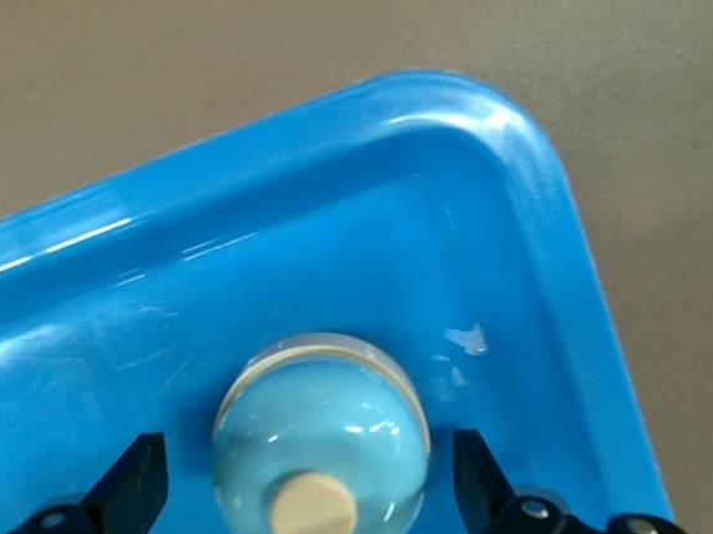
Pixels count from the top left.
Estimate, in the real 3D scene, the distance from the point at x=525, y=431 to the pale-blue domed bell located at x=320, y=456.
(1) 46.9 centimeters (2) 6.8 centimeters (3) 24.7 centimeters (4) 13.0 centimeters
2
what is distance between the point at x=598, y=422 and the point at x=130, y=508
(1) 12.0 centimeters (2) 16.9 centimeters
1
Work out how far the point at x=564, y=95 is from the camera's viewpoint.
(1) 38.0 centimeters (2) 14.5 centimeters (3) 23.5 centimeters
2
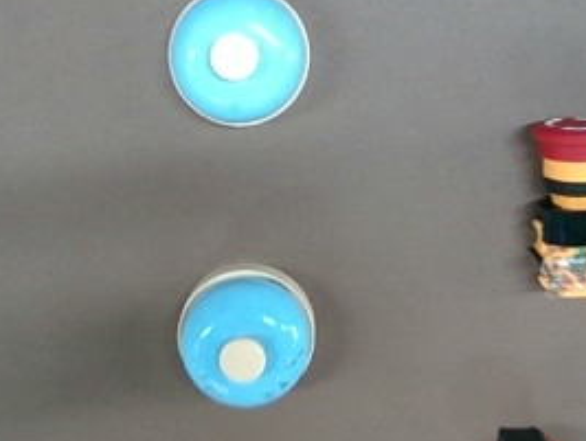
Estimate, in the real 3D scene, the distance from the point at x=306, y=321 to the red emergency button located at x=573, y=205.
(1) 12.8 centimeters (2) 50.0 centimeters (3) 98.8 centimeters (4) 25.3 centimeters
1
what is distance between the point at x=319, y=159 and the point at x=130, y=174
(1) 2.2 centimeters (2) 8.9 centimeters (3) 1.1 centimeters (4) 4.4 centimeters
2
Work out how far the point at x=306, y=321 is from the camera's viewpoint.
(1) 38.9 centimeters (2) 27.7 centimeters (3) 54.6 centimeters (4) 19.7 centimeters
1
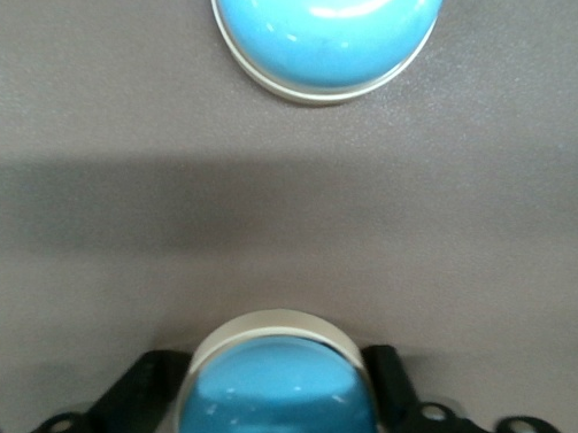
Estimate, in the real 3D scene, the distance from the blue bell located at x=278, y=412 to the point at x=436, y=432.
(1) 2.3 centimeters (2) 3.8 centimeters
2
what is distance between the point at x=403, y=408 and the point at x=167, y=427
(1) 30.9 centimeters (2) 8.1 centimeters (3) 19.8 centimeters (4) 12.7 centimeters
2
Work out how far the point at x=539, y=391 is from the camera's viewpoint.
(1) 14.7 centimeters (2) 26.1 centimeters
1
